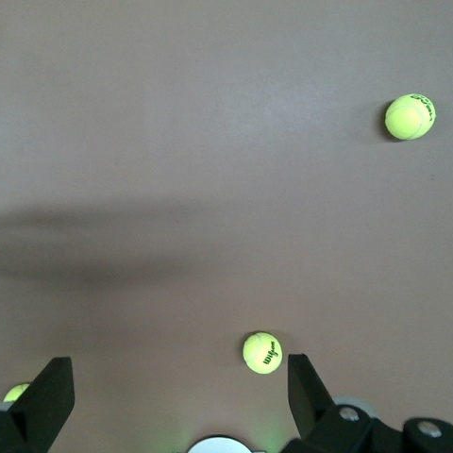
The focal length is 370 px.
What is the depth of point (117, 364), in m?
0.695
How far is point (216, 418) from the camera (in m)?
0.713
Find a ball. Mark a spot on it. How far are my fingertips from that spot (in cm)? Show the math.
Where the fingertips would meet: pixel (181, 360), depth ≈ 16.4 cm
Ball: pixel (411, 113), depth ≈ 52.8 cm
Forward = object depth - fingertip depth = 52.8 - 16.4 = 36.4 cm
Right of the fingertips ≈ 31.2 cm
Down from the fingertips ≈ -22.6 cm
Distance = √(forward² + right² + down²) = √(36.4² + 31.2² + (-22.6)²) = 53.0 cm
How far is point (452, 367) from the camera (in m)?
0.668
